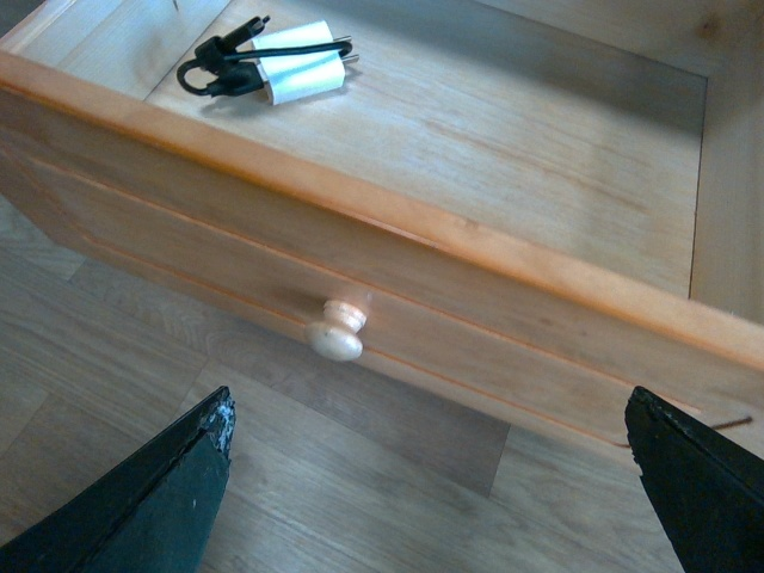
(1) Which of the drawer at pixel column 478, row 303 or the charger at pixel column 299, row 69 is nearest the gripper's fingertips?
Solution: drawer
